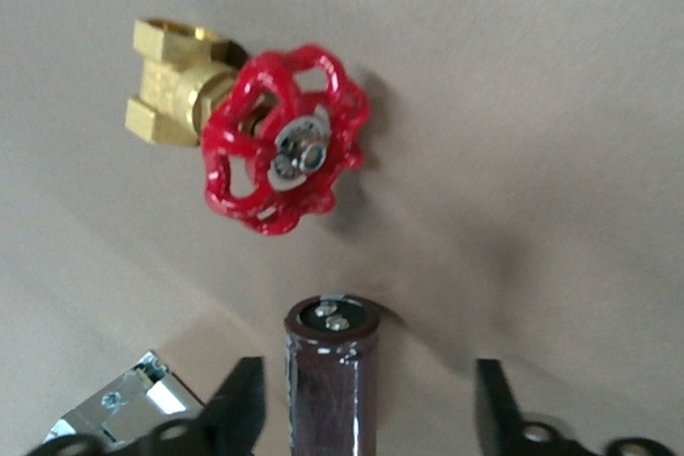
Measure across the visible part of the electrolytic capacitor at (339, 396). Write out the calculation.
Physical span ≈ 2.7 cm
Edge pixels: (288, 395), (376, 398)
Span in pixels = √((376 - 288)² + (398 - 395)²) = 88 px
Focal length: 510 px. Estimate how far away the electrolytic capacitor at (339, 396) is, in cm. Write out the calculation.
Depth = focal length × physical span / span in pixels = 510 × 2.7 / 88 = 15.6 cm
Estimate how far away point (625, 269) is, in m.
0.142
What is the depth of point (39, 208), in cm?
21.2
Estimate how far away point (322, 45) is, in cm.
15.1
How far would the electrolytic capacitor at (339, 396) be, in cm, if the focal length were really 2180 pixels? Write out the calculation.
Depth = focal length × physical span / span in pixels = 2180 × 2.7 / 88 = 66.9 cm
